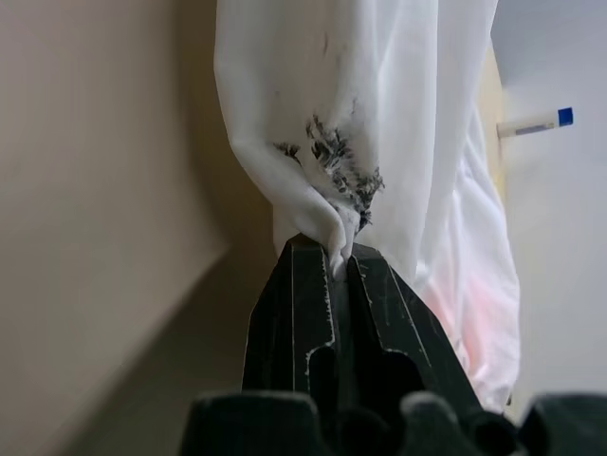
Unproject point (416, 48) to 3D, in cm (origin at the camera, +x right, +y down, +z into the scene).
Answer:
(3.2, -4.9, 10.2)

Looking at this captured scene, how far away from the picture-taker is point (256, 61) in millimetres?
81

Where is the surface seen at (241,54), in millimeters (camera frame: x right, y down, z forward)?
(-12, -37, 80)

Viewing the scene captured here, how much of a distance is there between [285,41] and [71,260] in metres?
0.062

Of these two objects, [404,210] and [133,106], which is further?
[404,210]

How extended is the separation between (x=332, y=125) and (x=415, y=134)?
3.8 centimetres

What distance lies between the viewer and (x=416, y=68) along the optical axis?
0.339ft

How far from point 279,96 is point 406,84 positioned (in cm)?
4.0

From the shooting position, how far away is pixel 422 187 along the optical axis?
0.364 feet

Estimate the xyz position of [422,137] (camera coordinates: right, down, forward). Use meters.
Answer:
(0.036, -0.026, 0.108)

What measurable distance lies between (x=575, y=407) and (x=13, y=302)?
89mm

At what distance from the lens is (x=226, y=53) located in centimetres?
8.0

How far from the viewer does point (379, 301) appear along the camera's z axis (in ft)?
0.219

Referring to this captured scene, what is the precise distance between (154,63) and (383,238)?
0.230 feet

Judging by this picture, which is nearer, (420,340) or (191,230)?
(420,340)

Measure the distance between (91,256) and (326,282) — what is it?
4.6 centimetres

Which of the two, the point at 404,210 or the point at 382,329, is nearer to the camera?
the point at 382,329

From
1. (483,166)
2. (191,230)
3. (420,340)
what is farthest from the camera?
(483,166)

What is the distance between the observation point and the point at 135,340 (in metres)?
0.077

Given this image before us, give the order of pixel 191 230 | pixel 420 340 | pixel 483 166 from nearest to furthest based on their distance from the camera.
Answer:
1. pixel 420 340
2. pixel 191 230
3. pixel 483 166

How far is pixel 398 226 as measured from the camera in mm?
105

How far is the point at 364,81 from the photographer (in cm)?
7.7

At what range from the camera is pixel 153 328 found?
79 millimetres
